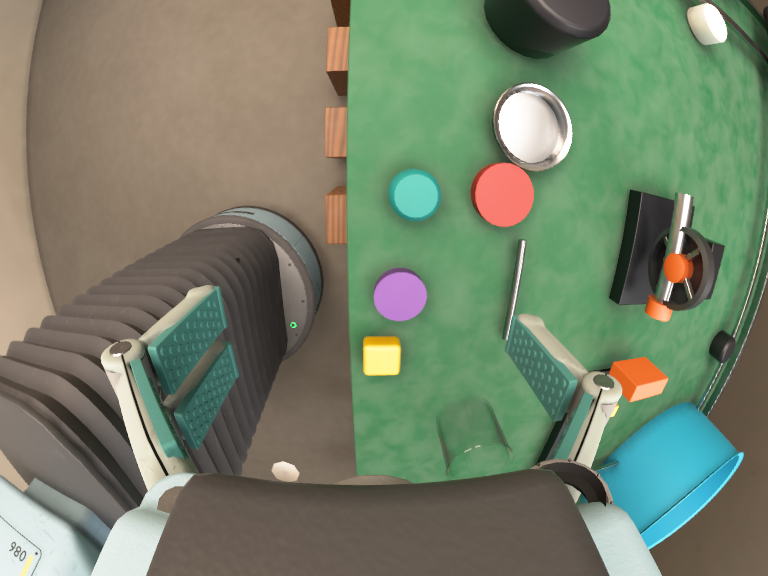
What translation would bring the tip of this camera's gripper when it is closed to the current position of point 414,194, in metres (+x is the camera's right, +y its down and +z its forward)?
(0.036, -0.112, 0.180)

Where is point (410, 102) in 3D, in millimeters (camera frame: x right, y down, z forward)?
(28, -193, 298)

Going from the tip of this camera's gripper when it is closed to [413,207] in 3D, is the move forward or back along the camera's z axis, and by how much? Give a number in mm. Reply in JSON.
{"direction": "forward", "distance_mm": 185}

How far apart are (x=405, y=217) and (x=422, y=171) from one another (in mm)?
50

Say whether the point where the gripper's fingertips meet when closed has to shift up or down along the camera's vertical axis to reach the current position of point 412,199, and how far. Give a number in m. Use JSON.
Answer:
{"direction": "up", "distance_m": 0.107}

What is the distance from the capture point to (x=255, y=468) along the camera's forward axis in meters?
1.53

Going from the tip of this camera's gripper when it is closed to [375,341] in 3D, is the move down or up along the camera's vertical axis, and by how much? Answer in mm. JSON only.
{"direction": "down", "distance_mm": 44}

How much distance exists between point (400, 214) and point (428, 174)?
50mm

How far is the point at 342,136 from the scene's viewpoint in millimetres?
684

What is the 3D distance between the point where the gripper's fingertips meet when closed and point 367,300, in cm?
25.0

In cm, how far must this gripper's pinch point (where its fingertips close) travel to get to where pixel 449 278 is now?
25.9

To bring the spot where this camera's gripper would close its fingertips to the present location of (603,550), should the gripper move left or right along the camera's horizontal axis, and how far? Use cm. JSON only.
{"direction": "right", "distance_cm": 3.5}

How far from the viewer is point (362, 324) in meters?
0.39

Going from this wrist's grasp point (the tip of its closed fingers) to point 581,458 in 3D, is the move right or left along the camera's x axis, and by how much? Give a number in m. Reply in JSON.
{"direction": "right", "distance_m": 0.054}

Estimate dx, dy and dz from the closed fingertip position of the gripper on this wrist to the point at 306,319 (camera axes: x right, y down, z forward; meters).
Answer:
(-0.219, 0.072, 0.788)

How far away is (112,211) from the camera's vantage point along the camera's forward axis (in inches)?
38.33

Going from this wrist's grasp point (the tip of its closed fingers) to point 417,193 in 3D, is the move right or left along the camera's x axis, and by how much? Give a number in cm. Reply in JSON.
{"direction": "right", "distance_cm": 3.9}

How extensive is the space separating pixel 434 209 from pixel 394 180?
0.164 feet

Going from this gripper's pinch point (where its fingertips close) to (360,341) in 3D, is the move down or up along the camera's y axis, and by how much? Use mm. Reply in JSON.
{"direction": "down", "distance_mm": 48}

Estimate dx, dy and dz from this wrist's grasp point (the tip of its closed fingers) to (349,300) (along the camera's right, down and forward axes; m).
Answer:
(-0.034, -0.005, 0.249)
